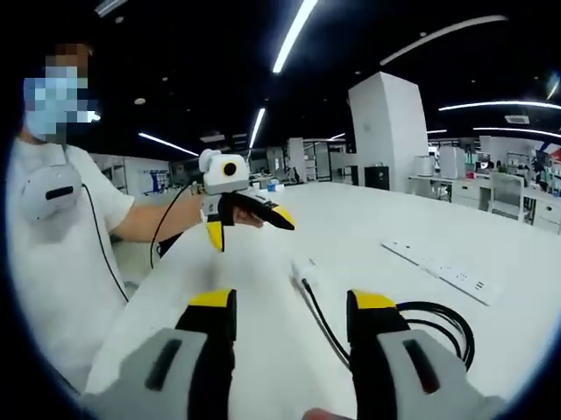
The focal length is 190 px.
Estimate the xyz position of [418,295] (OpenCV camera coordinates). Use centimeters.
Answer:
(19.5, 12.7, 21.2)

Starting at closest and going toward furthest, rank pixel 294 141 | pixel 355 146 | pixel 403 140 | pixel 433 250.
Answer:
pixel 433 250 < pixel 403 140 < pixel 355 146 < pixel 294 141

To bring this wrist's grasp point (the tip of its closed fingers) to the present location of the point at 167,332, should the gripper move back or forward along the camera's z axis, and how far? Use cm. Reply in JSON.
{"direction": "back", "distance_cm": 7.2}

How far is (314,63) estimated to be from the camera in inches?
89.66

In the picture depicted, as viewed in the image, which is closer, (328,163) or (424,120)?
(424,120)

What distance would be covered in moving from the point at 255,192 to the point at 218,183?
73 mm

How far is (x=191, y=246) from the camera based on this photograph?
0.513 metres

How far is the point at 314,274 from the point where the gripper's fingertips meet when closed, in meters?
0.170

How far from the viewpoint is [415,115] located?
237.1 cm

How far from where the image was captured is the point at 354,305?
0.091 meters

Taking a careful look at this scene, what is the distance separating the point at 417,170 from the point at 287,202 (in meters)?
2.294

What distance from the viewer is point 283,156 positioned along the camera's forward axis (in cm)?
535.6

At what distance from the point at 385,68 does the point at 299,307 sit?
3.634m

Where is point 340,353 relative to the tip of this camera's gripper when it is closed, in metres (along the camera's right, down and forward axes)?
(0.044, 0.101, 0.029)

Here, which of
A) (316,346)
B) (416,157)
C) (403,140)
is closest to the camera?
(316,346)

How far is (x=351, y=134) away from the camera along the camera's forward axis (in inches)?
137.89

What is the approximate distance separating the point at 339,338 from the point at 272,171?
17.707 feet

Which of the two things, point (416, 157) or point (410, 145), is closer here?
point (416, 157)

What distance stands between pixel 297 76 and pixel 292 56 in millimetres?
613

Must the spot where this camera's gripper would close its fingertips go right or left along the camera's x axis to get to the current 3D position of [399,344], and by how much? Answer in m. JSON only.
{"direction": "right", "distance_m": 0.033}

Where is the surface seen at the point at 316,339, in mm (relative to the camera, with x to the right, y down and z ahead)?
(30, 153, 182)

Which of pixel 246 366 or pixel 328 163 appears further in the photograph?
pixel 328 163

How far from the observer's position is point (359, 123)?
10.169 feet

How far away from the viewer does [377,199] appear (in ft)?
2.977

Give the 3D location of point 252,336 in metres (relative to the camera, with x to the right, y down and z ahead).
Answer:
(-0.048, 0.159, 0.195)

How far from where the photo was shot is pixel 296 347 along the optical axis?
0.173 m

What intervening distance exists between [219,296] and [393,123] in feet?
10.183
